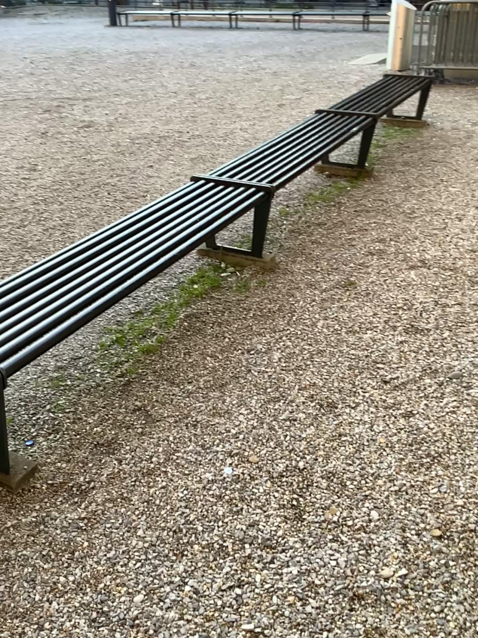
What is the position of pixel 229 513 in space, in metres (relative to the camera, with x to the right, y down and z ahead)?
(-0.03, 0.63, 2.04)

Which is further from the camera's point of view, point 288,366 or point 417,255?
point 417,255

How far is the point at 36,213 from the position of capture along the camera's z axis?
4.48m

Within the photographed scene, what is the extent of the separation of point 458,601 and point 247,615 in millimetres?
594

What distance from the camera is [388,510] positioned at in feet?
6.70

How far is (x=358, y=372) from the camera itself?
273 cm

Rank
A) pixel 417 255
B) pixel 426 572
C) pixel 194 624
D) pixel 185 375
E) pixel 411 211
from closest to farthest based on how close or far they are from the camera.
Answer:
pixel 194 624 → pixel 426 572 → pixel 185 375 → pixel 417 255 → pixel 411 211

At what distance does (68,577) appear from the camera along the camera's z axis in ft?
6.04

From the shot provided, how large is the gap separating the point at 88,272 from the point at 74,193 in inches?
93.1

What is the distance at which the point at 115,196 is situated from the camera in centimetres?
471

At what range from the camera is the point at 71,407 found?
2.57 m

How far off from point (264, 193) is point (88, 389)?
1.56 metres

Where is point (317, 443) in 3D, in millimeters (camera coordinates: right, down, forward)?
(296, 464, 2337)

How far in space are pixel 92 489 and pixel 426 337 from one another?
1.70 meters

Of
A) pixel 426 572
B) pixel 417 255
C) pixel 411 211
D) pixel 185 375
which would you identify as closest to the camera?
pixel 426 572

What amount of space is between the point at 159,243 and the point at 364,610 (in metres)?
1.74

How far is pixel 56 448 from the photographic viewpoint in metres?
2.35

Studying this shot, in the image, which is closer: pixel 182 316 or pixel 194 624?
pixel 194 624

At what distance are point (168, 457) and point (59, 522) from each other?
437 mm

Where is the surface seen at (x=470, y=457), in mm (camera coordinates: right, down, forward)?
(834, 499, 2240)

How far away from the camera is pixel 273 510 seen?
2052 millimetres

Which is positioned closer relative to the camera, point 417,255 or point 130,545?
point 130,545

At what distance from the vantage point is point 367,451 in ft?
7.52
